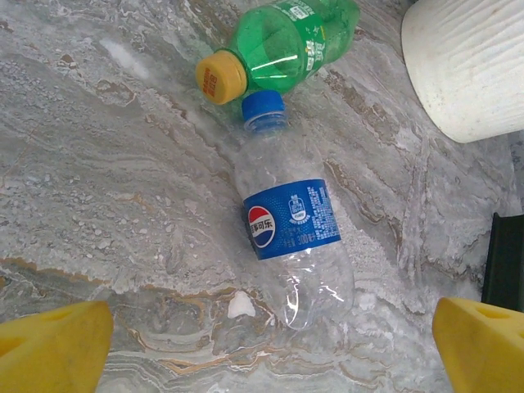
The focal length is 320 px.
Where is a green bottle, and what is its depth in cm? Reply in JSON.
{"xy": [284, 38], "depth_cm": 21.1}
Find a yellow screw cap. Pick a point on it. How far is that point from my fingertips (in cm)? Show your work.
Where the fingertips would meet: at (270, 317), depth ≈ 9.3 cm
Yellow screw cap: at (221, 73), depth ≈ 19.3 cm
Forward = object depth - fingertip depth = 19.3 - 9.3 = 10.0 cm
Right of the fingertips ≈ -2.8 cm
Down from the fingertips ≈ -11.0 cm
Distance = √(forward² + right² + down²) = √(10.0² + (-2.8)² + (-11.0)²) = 15.1 cm
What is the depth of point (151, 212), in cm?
19.6
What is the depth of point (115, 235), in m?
0.18
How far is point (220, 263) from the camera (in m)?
0.22
